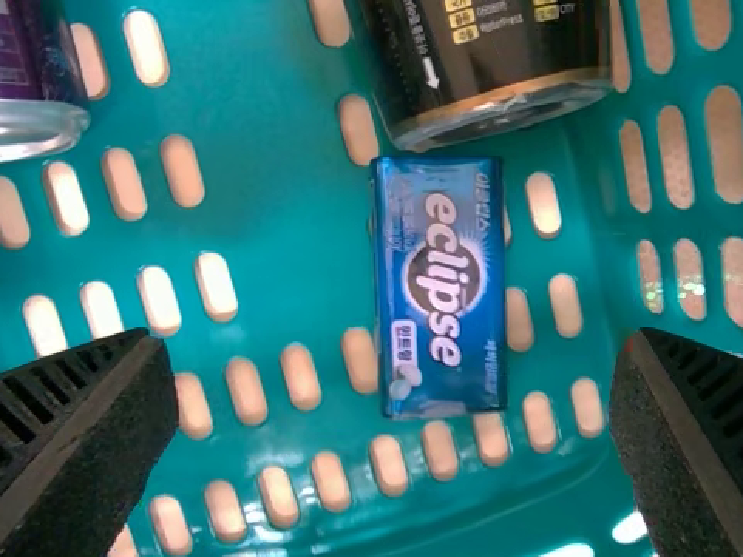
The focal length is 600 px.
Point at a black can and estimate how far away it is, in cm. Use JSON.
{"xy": [490, 16], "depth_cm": 13.1}
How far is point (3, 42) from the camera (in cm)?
13.4
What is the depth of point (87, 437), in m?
0.085
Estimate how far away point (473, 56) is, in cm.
13.3
